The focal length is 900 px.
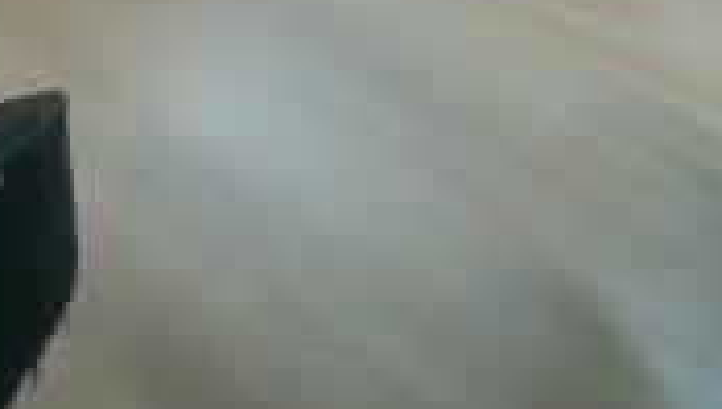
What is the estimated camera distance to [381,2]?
0.463ft

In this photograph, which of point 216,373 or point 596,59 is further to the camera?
point 596,59

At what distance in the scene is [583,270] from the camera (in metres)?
0.128

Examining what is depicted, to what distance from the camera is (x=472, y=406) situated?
11.9 centimetres

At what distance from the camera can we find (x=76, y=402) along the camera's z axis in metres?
0.115

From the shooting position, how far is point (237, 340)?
11.9 cm

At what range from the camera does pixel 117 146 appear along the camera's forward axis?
0.418 ft

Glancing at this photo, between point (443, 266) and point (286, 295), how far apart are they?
0.022m

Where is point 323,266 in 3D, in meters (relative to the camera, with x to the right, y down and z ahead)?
(-0.005, 0.008, 0.124)

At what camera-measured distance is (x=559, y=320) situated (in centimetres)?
12.5

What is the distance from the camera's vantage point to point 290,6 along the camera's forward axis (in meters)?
0.139

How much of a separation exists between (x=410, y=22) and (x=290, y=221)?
1.51 inches

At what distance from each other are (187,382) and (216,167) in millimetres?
30

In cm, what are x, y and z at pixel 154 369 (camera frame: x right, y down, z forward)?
(-2.6, 2.1, 11.7)

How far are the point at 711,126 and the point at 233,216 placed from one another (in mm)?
75

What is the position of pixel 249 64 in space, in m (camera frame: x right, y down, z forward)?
(-0.017, -0.021, 0.135)

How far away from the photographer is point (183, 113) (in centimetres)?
13.1

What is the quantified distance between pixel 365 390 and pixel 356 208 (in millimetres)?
25

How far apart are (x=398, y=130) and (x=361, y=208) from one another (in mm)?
14
